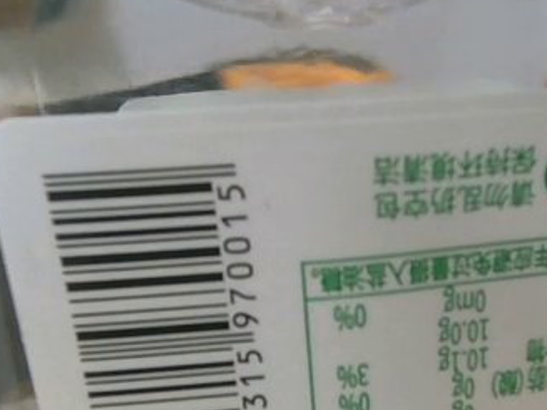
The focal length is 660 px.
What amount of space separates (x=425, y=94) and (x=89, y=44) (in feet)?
0.08

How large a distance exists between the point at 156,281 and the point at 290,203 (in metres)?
0.01

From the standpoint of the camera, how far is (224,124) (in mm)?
49

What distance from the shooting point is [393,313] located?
0.05 meters

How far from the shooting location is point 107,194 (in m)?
0.05

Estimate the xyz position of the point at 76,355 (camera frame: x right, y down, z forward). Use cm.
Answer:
(-1.5, 1.2, 5.2)

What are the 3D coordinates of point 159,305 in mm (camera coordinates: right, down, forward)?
(-9, 8, 51)

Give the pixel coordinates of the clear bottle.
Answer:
[325,76]

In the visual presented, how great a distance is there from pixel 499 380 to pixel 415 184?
1.8 cm

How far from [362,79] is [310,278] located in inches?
0.62

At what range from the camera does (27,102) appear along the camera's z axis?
0.05 meters

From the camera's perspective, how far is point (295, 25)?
5.1 centimetres

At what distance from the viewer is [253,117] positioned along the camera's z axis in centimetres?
4.9

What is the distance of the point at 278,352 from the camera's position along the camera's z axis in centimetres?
5.2

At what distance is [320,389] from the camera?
53mm
